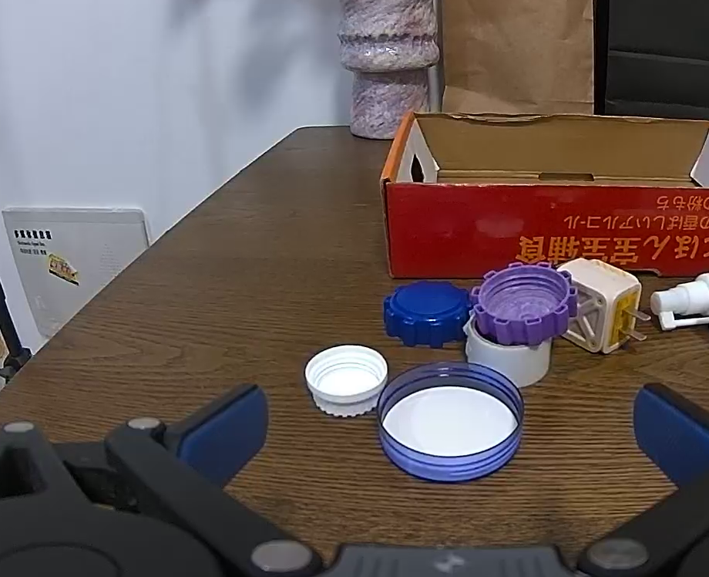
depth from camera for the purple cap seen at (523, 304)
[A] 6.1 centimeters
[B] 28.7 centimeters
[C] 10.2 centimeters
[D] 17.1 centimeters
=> [B]
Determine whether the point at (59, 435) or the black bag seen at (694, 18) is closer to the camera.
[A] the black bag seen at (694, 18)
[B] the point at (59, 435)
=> [B]
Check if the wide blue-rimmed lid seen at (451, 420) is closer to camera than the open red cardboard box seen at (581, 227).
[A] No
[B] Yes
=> [B]
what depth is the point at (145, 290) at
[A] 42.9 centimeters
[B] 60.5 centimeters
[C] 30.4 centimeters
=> [A]
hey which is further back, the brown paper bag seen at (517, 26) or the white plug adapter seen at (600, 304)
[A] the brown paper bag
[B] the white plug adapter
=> [A]
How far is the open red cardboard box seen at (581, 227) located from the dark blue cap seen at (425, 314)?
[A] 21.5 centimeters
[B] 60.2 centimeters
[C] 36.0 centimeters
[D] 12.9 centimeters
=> [D]
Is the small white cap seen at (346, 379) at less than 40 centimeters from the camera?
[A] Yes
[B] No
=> [A]
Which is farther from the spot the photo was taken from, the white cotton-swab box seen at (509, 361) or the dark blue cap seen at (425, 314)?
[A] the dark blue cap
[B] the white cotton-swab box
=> [A]
